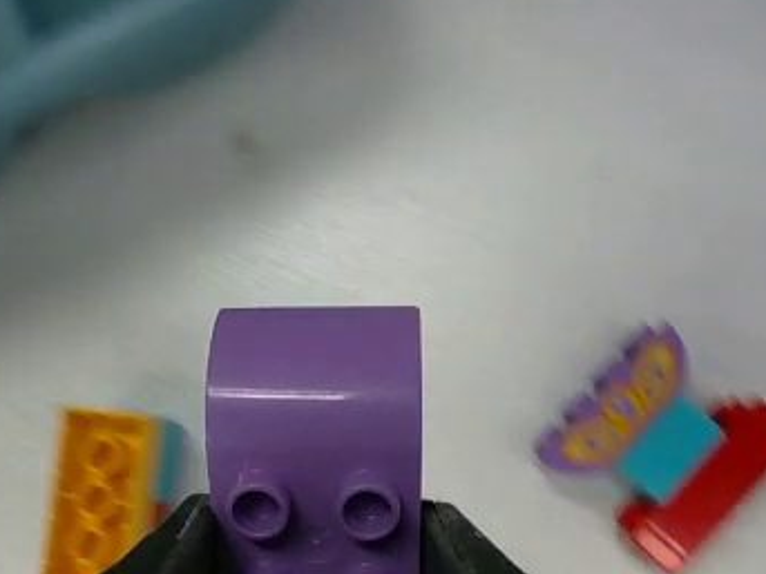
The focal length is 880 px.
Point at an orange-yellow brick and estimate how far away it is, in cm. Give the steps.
Location: (110, 452)
Endpoints: (53, 492), (155, 507)
Size in pixels = √((155 − 53)² + (507 − 492)²) = 103 px
True size ≈ 3.6 cm
Depth = focal length × true size / size in pixels = 880 × 3.6 / 103 = 30.8 cm
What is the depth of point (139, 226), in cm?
35.7
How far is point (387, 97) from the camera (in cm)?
34.5
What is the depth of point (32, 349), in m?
0.359
